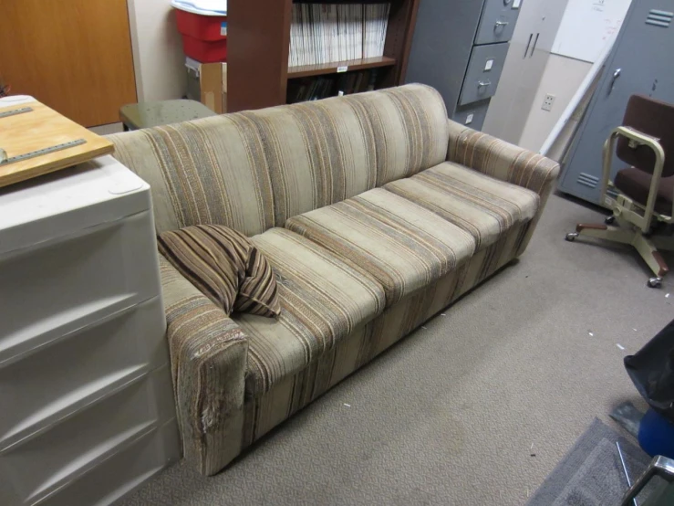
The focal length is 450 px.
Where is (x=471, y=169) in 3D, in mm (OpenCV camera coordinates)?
(730, -455, 2449)

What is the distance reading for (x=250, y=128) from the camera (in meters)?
1.62

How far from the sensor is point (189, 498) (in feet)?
4.12

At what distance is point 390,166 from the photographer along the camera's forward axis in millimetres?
2166

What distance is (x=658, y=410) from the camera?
1.39m

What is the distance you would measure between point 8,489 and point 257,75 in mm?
1778

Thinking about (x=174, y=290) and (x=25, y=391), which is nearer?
(x=25, y=391)

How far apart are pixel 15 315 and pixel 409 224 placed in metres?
1.38

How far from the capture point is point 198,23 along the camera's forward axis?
9.50ft

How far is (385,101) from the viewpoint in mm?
2127

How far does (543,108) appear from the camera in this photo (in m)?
3.48

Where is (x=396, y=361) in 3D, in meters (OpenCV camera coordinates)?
(0.24, 0.43, 1.79)

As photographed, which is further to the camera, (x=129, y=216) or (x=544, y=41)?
(x=544, y=41)

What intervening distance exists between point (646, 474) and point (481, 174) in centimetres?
160

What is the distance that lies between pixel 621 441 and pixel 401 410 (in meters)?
0.77

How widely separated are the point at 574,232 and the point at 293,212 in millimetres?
1980

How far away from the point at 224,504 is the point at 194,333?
58 cm

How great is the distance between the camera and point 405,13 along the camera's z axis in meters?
2.43

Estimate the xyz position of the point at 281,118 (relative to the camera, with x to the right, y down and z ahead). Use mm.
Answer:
(-213, -516, 1723)

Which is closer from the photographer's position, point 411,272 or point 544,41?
point 411,272

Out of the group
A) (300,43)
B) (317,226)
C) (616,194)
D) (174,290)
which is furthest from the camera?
(616,194)

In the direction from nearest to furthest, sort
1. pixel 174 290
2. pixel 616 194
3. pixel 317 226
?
1. pixel 174 290
2. pixel 317 226
3. pixel 616 194

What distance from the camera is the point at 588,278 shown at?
2.46 metres
